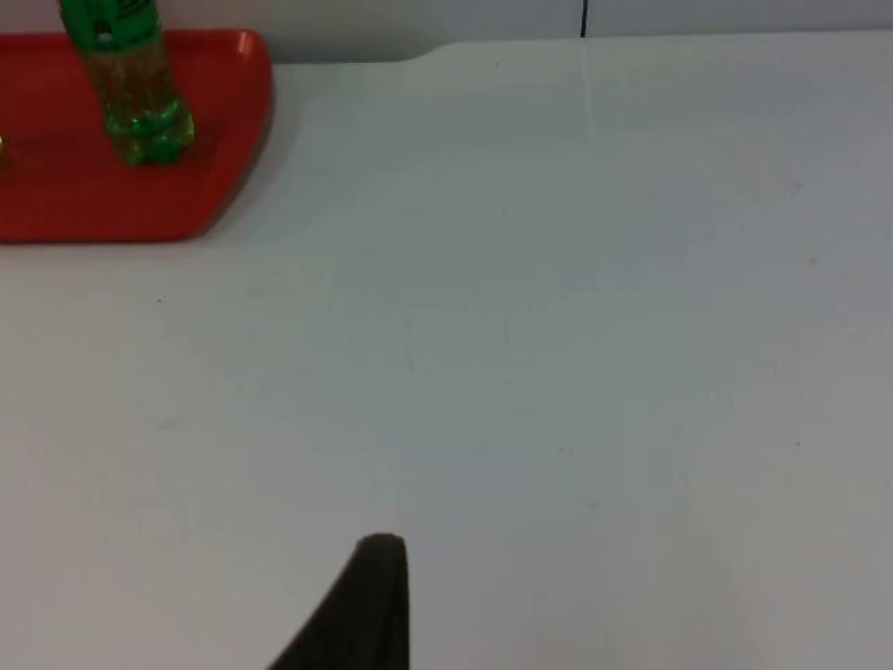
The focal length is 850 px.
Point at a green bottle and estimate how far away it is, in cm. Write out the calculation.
Location: (116, 35)
Endpoints: (95, 87), (168, 64)
Size in pixels = √((168 - 95)² + (87 - 64)²) = 77 px
Physical size ≈ 5.2 cm
Distance = focal length · physical size / size in pixels = 850 · 5.2 / 77 = 57.4 cm
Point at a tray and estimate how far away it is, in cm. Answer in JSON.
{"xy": [66, 187], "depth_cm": 61.8}
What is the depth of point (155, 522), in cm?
44.4
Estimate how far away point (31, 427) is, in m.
0.49
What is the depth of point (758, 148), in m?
0.62
